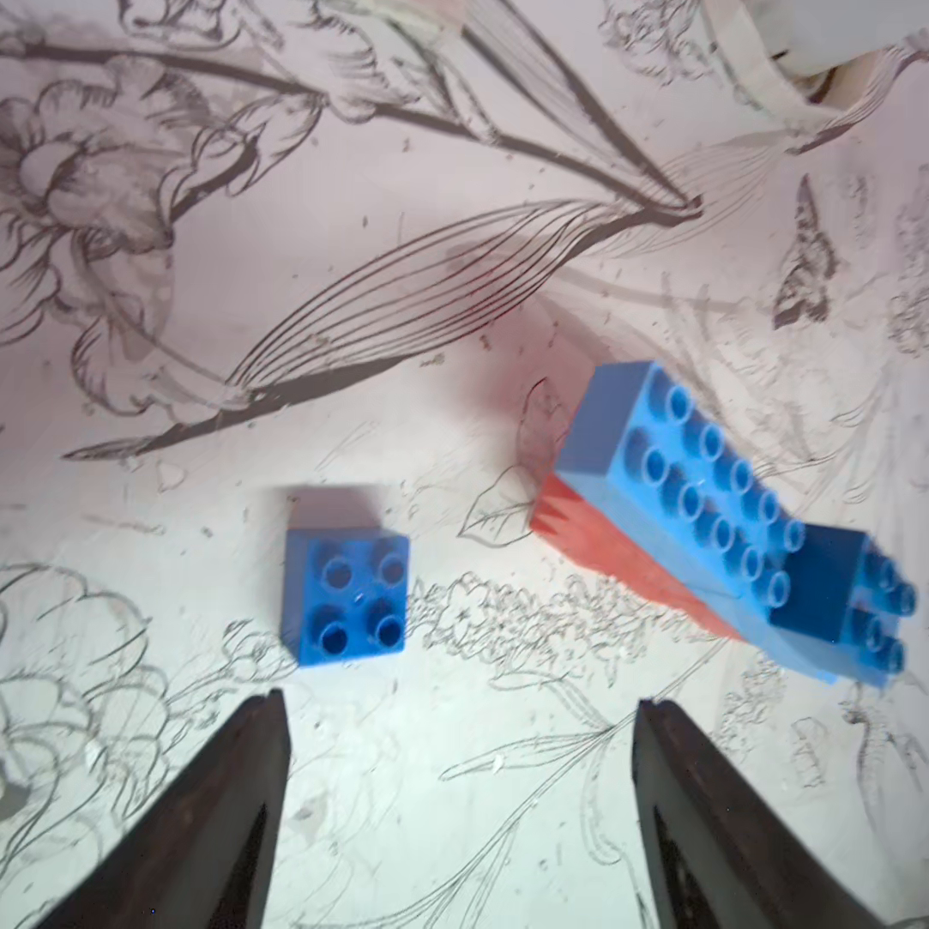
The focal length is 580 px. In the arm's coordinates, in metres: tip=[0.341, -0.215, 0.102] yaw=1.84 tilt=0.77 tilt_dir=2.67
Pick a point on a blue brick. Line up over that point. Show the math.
Blue brick: at (346, 566)
Where the gripper would land: (322, 624)
Offset right in the image ≈ 0.007 m
Offset up in the image ≈ 0.014 m
Image right, in the arm's axes = (cos(yaw), sin(yaw)) = (cos(1.84), sin(1.84)) = (-0.266, 0.964)
Image up, in the arm's axes = (-sin(yaw), cos(yaw)) = (-0.964, -0.266)
Move = offset right · image right + offset up · image up = 0.007 · (-0.266, 0.964) + 0.014 · (-0.964, -0.266) = (-0.015, 0.003) m
New position = tip + move = (0.341, -0.215) + (-0.015, 0.003) = (0.326, -0.212) m
Distance to move = √((-0.015)² + 0.003²) = 0.015 m
Lined up before moving (within 0.02 m)? 0.015 < 0.02, so yes
